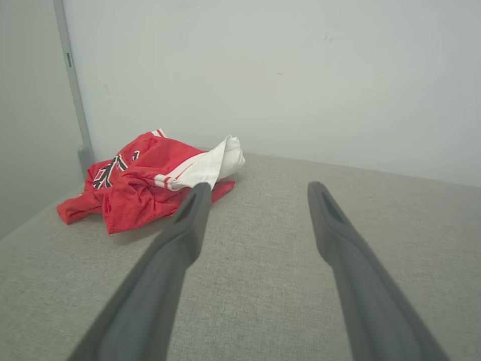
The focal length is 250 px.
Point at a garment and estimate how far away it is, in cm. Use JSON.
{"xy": [139, 183], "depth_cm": 27.3}
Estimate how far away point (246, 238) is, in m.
0.29
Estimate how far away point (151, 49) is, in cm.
64.6
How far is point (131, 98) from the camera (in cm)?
71.1
